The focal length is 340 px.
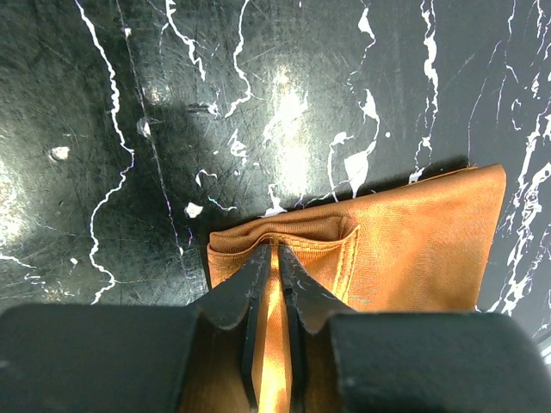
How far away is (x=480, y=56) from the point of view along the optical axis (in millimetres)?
171

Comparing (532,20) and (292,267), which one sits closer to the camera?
(292,267)

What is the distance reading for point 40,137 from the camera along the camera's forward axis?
102mm

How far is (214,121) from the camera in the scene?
0.124 metres

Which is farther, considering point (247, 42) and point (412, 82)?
point (412, 82)

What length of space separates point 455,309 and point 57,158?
0.248m

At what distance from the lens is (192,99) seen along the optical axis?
0.387ft

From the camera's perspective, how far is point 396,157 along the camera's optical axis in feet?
0.563

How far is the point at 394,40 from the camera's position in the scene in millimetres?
145

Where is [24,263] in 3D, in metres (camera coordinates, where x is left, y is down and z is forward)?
(0.086, 0.019, 0.114)

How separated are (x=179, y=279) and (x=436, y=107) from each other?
0.150 m

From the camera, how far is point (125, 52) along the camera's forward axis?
104 millimetres

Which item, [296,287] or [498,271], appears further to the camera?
[498,271]

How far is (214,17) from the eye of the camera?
0.365 feet

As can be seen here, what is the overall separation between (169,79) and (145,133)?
0.066 feet

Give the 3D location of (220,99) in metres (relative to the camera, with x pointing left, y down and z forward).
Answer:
(0.020, -0.040, 0.122)

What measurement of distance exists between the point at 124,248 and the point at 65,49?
2.70 inches
